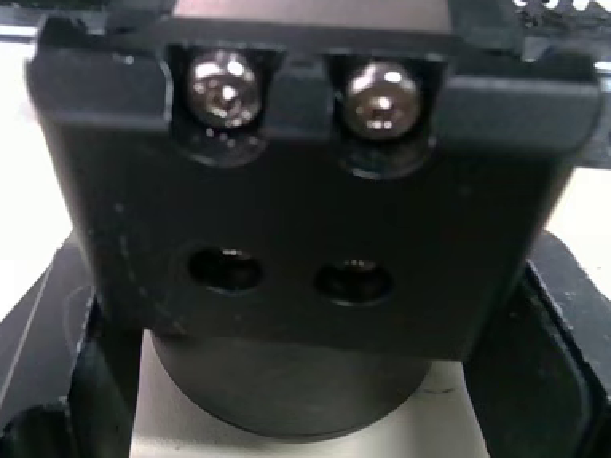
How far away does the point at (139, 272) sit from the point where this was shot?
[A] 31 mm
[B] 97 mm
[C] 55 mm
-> C
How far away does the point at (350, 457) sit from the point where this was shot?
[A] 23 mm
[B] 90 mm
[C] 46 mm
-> B
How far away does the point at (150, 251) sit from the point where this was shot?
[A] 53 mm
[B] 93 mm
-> A
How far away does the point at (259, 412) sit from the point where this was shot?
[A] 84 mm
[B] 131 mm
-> A
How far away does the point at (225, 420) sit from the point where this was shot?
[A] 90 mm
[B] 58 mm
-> A
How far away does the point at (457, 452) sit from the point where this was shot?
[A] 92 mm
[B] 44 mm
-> A
